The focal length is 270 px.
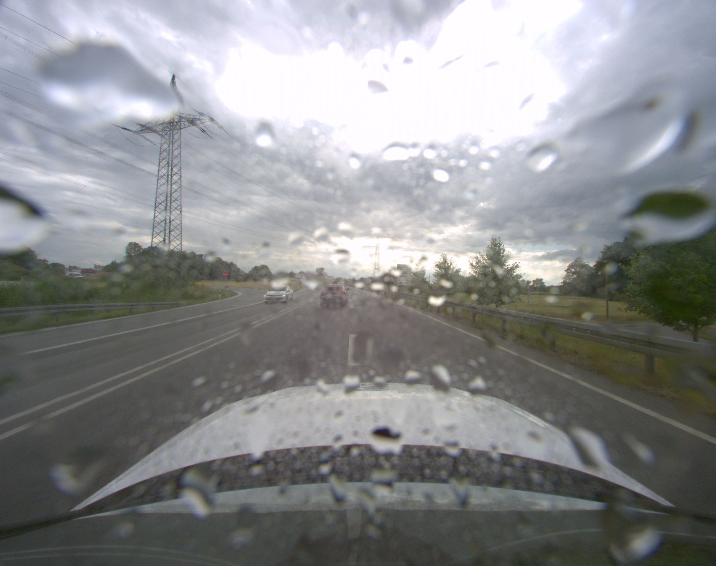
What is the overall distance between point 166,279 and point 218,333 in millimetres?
48450

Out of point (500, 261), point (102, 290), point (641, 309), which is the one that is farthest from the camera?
point (102, 290)

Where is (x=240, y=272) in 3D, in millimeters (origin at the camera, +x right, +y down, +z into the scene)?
(-17686, -1340, 38641)

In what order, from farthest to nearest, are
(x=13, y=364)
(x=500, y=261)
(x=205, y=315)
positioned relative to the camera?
1. (x=500, y=261)
2. (x=205, y=315)
3. (x=13, y=364)

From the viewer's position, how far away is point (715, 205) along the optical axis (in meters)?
7.67

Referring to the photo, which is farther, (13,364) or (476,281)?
(476,281)

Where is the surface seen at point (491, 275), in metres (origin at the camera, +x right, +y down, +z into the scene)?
(8.57, -0.40, 17.83)

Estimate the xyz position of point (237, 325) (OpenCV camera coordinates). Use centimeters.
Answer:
(-480, 165, 1024)

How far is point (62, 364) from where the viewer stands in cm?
527

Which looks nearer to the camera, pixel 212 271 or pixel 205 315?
pixel 205 315

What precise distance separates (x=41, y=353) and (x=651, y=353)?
12042mm

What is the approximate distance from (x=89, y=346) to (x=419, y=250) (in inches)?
1031

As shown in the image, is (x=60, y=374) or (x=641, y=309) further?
(x=641, y=309)

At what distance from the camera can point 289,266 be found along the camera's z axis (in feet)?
139

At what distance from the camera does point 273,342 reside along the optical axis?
717cm

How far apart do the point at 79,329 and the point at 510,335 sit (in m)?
15.4

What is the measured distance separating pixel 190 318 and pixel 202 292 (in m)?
28.0

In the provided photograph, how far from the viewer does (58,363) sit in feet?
18.0

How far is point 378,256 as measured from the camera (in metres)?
29.5

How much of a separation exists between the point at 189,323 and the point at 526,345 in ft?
38.9

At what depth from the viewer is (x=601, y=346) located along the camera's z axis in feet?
18.5

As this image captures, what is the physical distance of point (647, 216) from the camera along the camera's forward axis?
243 feet

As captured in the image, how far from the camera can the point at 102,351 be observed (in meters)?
6.35
